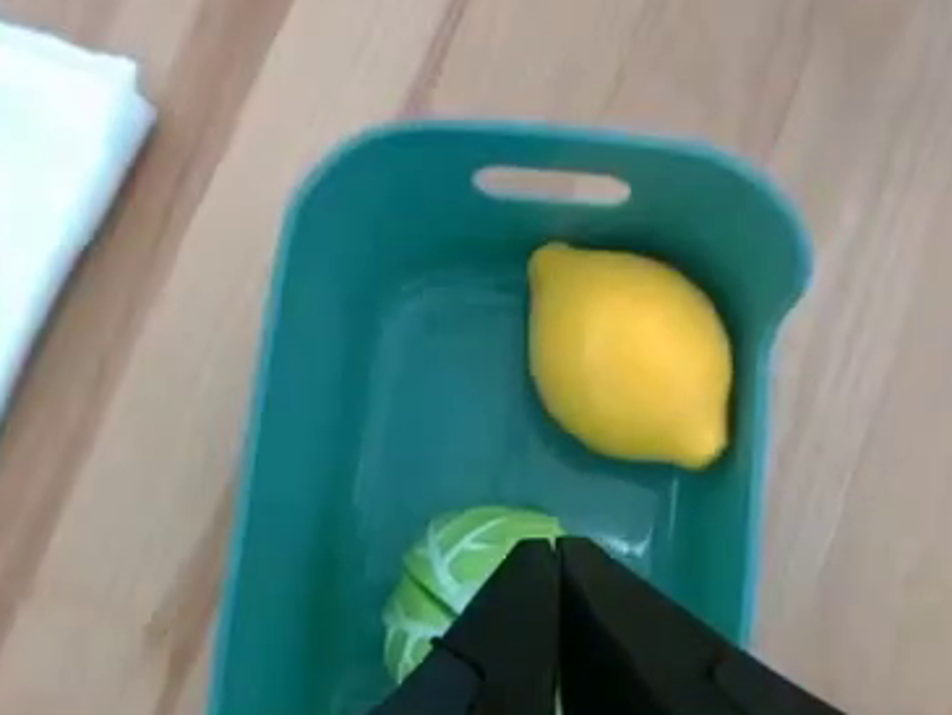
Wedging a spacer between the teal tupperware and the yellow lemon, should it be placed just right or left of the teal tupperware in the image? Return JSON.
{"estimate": "right"}

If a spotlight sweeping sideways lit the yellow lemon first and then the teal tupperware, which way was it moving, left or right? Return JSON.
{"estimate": "left"}

